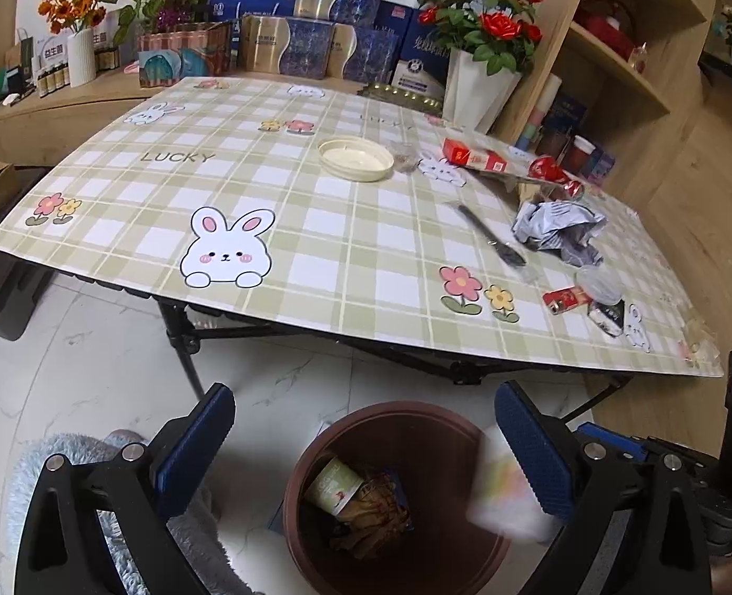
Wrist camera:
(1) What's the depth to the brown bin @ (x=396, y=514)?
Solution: 0.414 m
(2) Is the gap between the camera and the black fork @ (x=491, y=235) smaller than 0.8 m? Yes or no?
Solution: yes
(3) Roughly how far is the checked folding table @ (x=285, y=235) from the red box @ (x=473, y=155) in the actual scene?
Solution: 0.312 m
